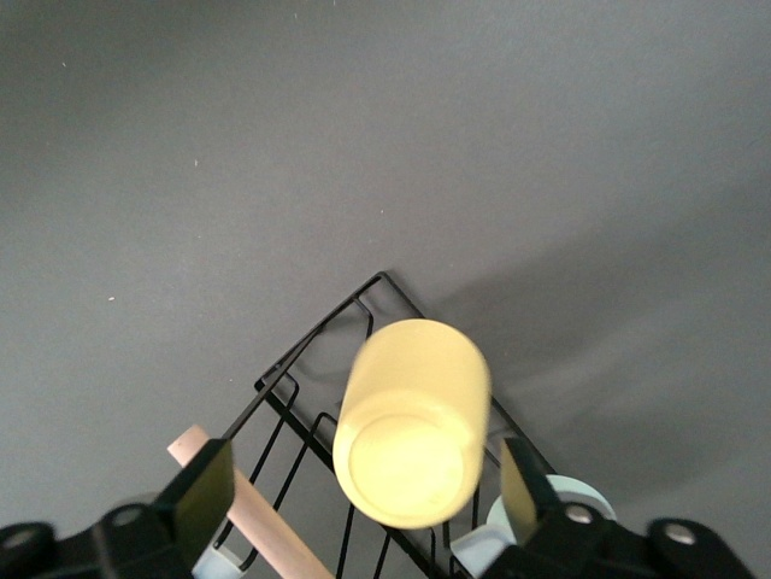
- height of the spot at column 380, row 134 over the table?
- Its height is 0.0 centimeters.
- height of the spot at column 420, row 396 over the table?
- Its height is 14.9 centimeters.
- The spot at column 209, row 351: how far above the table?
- It's 0.0 centimeters up.
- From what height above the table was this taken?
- It's 32.3 centimeters up.
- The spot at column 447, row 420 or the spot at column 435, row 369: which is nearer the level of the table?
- It's the spot at column 435, row 369.
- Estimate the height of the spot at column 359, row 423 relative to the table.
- Its height is 15.0 centimeters.
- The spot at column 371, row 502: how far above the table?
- It's 15.5 centimeters up.
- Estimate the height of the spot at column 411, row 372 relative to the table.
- Its height is 13.3 centimeters.
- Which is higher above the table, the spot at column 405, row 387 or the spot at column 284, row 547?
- The spot at column 284, row 547 is higher.
